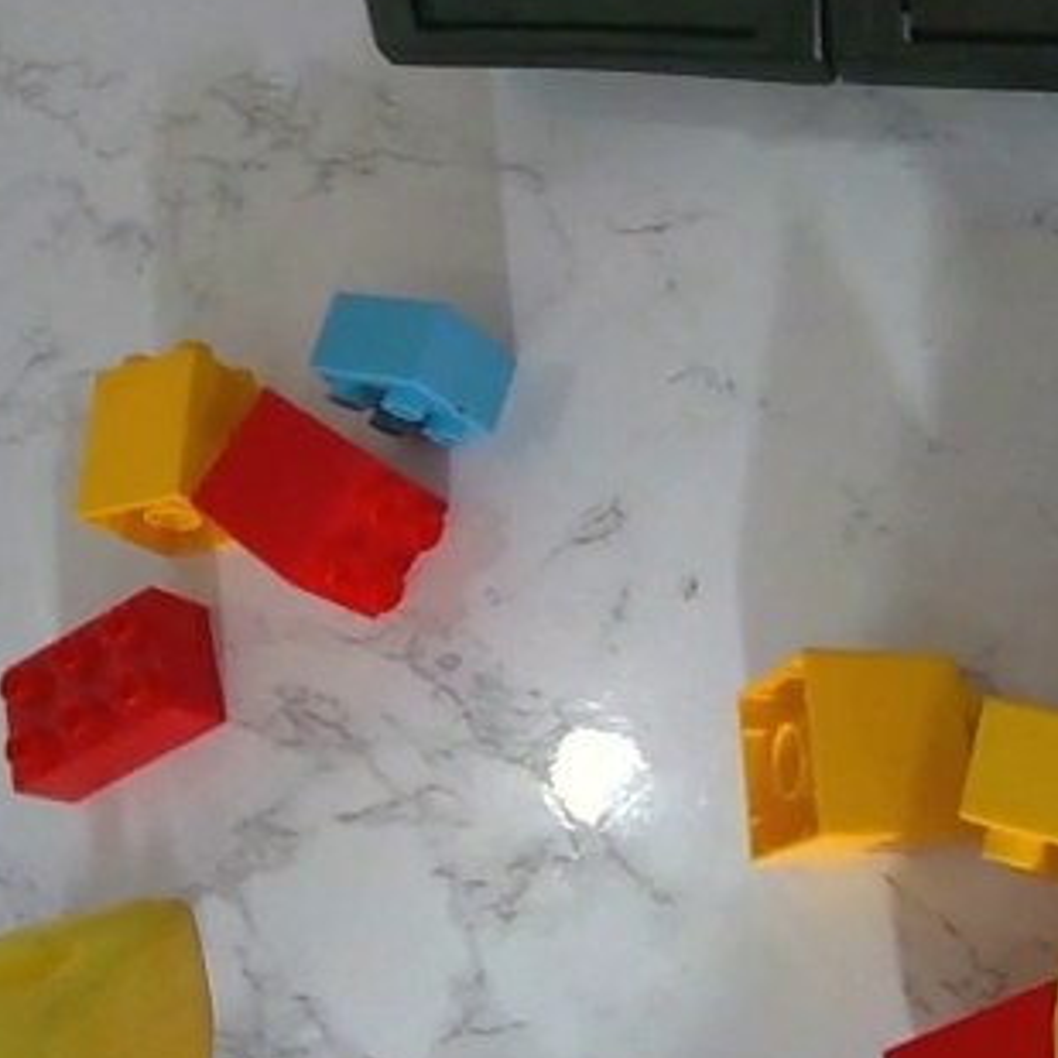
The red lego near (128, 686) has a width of 35 millimetres.
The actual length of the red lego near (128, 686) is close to 51 millimetres.
